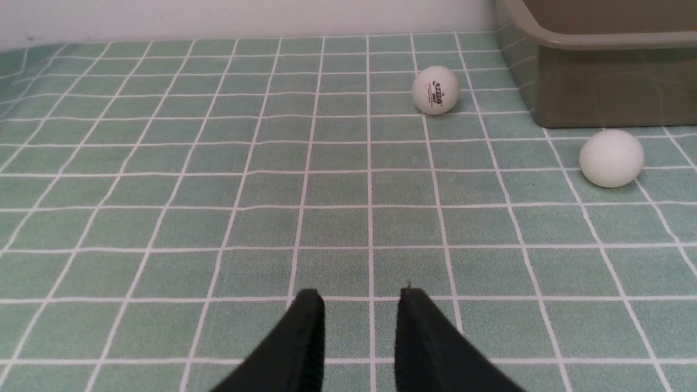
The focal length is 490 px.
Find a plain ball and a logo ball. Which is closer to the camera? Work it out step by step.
Plain ball: pixel (612, 158), depth ≈ 33.0 cm
Logo ball: pixel (436, 90), depth ≈ 40.2 cm
Depths: 33.0 < 40.2
Closer to the camera: plain ball
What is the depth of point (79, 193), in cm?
36.4
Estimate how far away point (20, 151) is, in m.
0.41
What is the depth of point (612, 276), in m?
0.29
